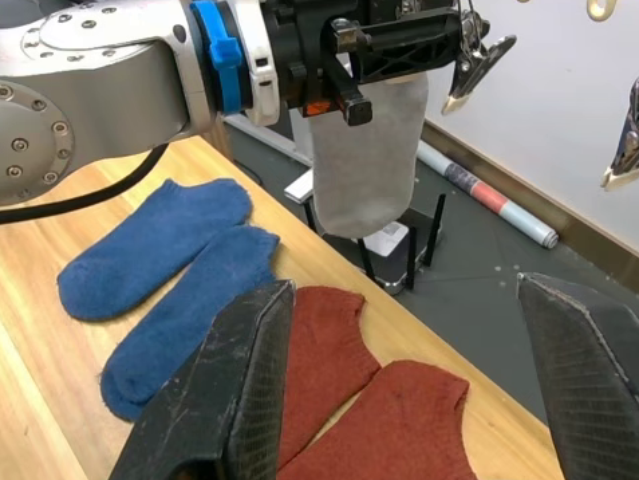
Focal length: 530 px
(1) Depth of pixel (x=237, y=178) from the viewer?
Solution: Approx. 519 millimeters.
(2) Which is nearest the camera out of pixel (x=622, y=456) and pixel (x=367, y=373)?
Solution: Pixel (x=622, y=456).
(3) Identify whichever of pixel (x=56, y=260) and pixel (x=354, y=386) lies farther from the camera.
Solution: Pixel (x=56, y=260).
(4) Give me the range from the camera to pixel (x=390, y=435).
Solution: Approx. 334 millimeters.
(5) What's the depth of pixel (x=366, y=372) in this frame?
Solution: Approx. 367 millimeters.
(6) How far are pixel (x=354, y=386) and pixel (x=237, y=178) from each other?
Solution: Approx. 247 millimeters.
